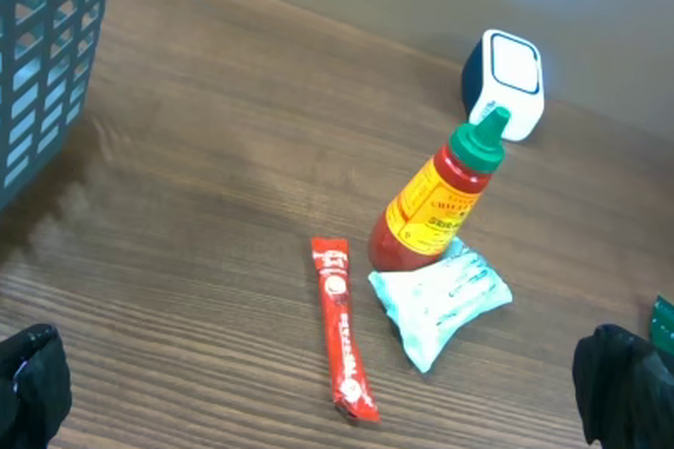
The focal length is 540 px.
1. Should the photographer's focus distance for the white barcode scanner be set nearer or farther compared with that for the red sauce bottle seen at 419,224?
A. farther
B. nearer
A. farther
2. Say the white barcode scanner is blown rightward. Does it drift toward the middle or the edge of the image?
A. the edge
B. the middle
A. the edge
